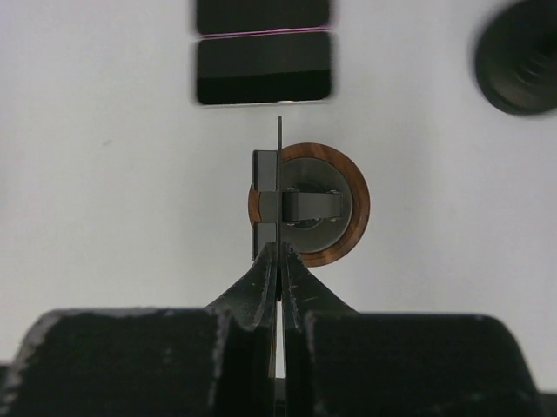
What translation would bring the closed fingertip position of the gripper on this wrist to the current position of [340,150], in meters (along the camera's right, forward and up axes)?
(0.059, 0.188, 0.077)

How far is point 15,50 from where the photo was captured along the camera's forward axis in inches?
14.70

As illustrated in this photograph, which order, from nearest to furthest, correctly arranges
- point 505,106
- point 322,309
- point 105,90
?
point 322,309, point 505,106, point 105,90

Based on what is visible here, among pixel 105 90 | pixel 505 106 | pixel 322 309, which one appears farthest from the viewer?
pixel 105 90

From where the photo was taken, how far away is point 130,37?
1.178ft

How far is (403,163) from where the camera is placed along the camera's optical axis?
332mm

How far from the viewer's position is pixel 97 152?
36.5cm

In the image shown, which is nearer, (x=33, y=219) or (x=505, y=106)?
(x=505, y=106)

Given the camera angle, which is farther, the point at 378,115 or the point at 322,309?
the point at 378,115

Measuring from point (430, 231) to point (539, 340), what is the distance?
5.78 inches

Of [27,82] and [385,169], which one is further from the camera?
[27,82]

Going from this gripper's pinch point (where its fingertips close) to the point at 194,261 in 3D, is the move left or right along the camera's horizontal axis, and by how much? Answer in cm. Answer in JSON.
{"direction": "left", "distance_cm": 9.1}

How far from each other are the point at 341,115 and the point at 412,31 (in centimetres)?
10.5

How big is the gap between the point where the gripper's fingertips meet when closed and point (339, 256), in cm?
10.5

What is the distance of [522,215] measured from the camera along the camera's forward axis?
0.321 meters

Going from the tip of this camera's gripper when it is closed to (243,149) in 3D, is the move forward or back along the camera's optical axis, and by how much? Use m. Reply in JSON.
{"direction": "forward", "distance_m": 0.198}

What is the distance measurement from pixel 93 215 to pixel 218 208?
140mm

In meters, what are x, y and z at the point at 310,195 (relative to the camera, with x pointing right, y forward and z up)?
(0.015, 0.182, 0.008)

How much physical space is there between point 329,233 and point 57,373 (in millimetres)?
219

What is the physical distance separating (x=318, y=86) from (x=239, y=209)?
14.6 cm

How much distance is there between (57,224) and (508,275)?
0.470 metres

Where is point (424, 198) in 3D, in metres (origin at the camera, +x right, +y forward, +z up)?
(0.138, 0.330, 0.012)

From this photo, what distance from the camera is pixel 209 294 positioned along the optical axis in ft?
1.163

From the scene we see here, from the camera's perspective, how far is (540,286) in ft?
1.055

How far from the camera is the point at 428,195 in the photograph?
33.0 cm

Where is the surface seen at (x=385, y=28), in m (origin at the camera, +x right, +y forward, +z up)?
(0.101, 0.330, 0.179)

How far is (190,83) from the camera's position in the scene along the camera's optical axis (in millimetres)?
353
